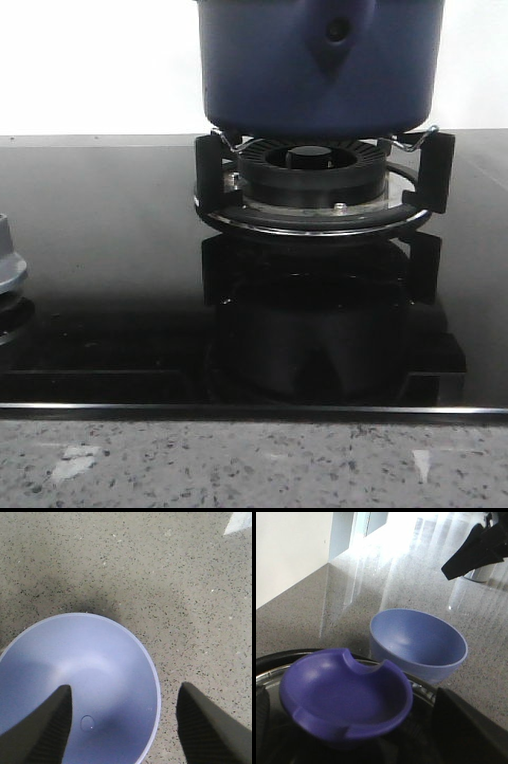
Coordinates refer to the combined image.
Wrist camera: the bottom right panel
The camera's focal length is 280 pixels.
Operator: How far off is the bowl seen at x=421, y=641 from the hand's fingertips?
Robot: 39.2 cm
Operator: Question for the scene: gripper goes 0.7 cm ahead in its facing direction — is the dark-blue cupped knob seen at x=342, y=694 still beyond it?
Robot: Yes
